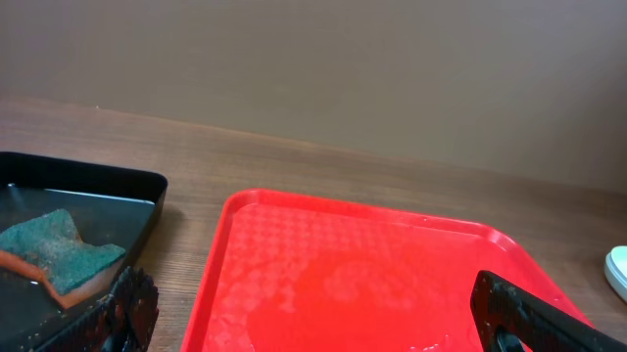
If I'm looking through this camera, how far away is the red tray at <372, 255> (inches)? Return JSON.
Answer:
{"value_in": 14.9}
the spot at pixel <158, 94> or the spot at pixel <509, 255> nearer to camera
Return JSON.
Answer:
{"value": "spot at pixel <509, 255>"}
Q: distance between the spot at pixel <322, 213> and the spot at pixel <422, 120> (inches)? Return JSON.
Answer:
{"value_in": 13.4}
